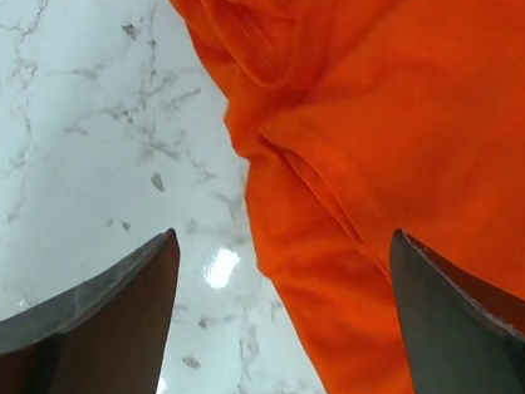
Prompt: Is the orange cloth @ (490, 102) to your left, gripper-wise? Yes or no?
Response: No.

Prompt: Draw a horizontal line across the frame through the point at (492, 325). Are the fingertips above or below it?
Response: Above.

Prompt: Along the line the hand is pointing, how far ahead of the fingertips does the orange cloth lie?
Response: 0.088 metres.

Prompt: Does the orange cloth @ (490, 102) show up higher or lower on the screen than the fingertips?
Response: Higher.

